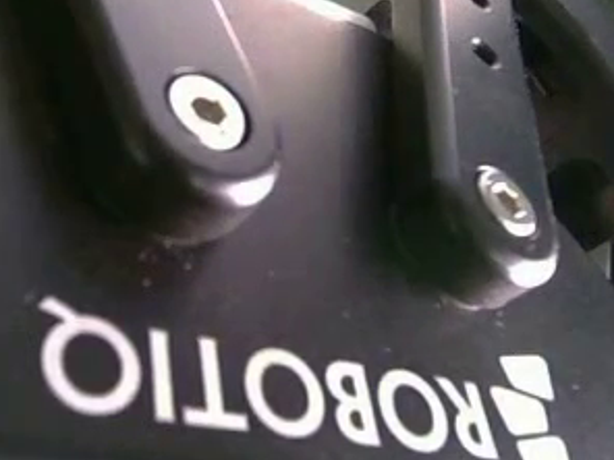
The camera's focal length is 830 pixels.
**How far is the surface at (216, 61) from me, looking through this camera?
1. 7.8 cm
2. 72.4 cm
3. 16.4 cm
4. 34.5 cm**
1

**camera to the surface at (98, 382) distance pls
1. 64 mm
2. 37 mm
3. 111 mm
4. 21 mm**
1

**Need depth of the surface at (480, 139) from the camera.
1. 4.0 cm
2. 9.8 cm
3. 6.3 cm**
2

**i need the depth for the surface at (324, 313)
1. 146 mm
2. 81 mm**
2

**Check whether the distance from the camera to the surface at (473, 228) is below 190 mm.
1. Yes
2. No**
1

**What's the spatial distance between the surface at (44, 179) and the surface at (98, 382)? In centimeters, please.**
1.9 cm

